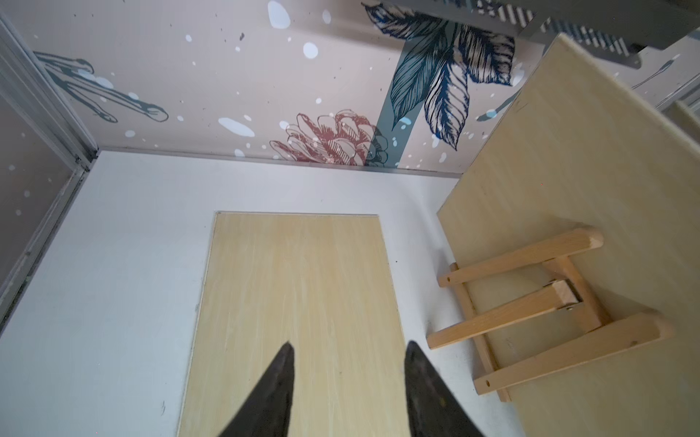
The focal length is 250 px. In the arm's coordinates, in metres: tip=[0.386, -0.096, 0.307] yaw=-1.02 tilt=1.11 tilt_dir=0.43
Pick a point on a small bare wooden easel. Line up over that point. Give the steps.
Small bare wooden easel: pixel (609, 337)
Going straight down, the gripper lands at: (295, 389)
Offset right in the picture ≈ 0.232 m
Offset up in the picture ≈ 0.026 m
Picture right, in the arm's axes = (cos(yaw), sin(yaw)) = (cos(-1.02), sin(-1.02)) = (0.523, -0.852)
Picture up, in the arm's axes = (-sin(yaw), cos(yaw)) = (0.852, 0.523)
Move = offset right × picture right + offset up × picture up = 0.232 × (0.523, -0.852) + 0.026 × (0.852, 0.523) = (0.143, -0.184) m
New position = tip + move = (0.386, -0.096) + (0.143, -0.184) = (0.529, -0.280) m
Distance to move = √(0.143² + (-0.184)²) = 0.233 m
Lined up already (within 0.02 m)? 0.233 ≥ 0.02, so no
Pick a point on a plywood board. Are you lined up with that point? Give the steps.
Plywood board: pixel (297, 283)
Going straight down, the gripper lands at: (295, 389)
Offset right in the picture ≈ -0.014 m
Offset up in the picture ≈ 0.128 m
Picture right, in the arm's axes = (cos(yaw), sin(yaw)) = (cos(-1.02), sin(-1.02)) = (0.523, -0.852)
Picture up, in the arm's axes = (-sin(yaw), cos(yaw)) = (0.852, 0.523)
Move = offset right × picture right + offset up × picture up = -0.014 × (0.523, -0.852) + 0.128 × (0.852, 0.523) = (0.102, 0.079) m
New position = tip + move = (0.386, -0.096) + (0.102, 0.079) = (0.488, -0.017) m
Distance to move = √(0.102² + 0.079²) = 0.129 m
Lined up (within 0.02 m)? 0.129 ≥ 0.02, so no
